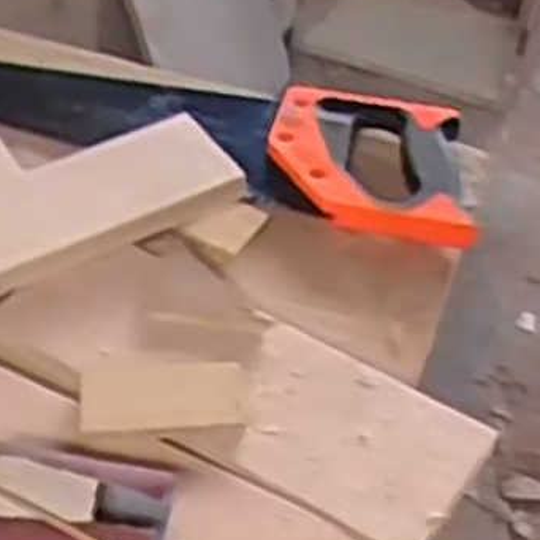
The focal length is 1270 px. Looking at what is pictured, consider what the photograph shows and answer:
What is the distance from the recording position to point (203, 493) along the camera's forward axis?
65.9cm

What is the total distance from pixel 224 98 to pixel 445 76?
1413 mm

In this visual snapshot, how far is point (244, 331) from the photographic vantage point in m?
0.73

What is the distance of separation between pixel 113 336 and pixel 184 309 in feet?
0.15

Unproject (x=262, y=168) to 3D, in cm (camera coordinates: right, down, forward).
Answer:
(-0.6, -6.6, 83.3)

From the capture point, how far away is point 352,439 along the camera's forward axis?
2.254ft

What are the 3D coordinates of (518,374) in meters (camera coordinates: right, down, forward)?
(0.341, 0.145, 1.762)

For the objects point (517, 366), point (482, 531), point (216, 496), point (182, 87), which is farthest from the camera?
point (517, 366)

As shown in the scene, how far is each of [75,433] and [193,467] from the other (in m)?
0.07

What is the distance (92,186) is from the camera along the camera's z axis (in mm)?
792

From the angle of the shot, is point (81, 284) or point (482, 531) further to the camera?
point (482, 531)

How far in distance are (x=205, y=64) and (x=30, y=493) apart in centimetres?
130.2

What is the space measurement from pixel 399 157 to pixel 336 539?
1.011 ft

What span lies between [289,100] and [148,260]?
0.17 m

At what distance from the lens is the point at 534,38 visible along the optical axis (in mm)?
2078

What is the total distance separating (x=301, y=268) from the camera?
803mm

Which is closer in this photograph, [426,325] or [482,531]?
[426,325]

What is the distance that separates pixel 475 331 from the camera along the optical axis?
5.857 feet

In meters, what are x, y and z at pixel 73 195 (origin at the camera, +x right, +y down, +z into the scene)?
(-0.123, -0.047, 0.791)

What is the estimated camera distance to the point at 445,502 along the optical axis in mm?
663

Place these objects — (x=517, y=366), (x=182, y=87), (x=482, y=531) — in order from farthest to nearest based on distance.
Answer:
(x=517, y=366) → (x=482, y=531) → (x=182, y=87)

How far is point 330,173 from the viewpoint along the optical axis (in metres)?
0.82

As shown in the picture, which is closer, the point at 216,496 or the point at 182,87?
the point at 216,496
